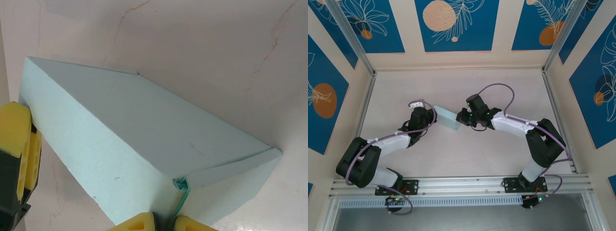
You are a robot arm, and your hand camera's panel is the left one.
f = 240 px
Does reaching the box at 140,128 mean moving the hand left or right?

left

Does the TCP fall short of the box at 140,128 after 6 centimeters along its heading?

no

